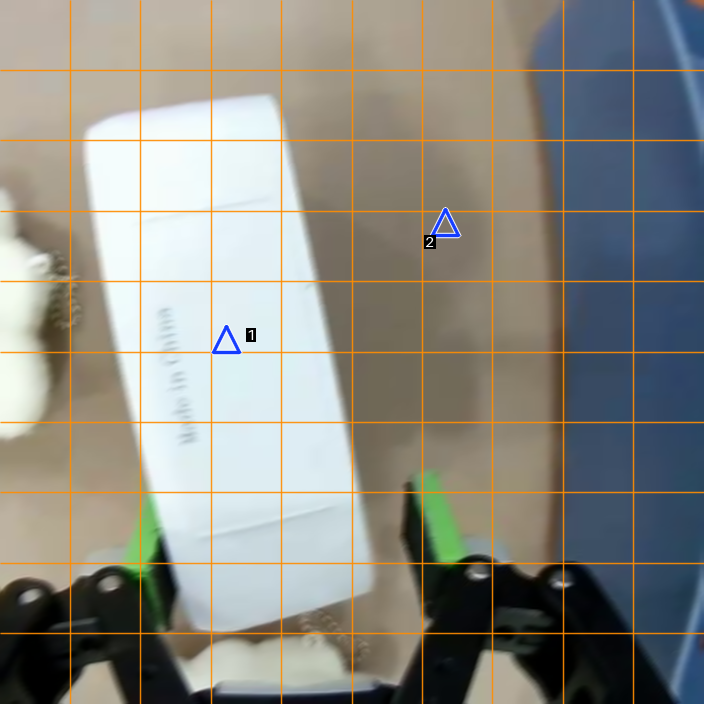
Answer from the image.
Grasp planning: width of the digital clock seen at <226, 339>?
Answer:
The digital clock seen at <226, 339>: about 1.9 inches.
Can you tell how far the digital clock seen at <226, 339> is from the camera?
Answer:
It's 4.7 inches away.
